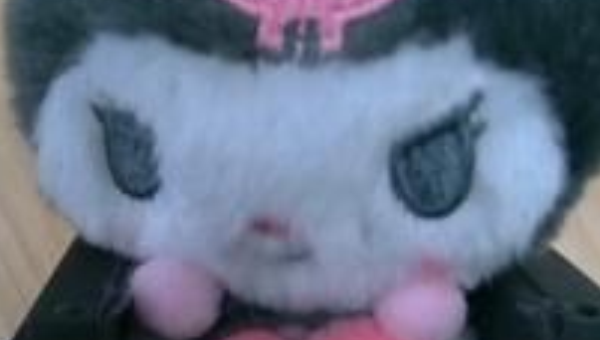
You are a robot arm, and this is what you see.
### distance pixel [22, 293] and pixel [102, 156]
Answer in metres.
0.217 m

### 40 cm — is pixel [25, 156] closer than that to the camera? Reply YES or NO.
YES

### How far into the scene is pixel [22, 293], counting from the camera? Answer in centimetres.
26.1 cm

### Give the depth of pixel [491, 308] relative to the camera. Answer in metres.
0.085 m

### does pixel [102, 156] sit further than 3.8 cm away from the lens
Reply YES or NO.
YES

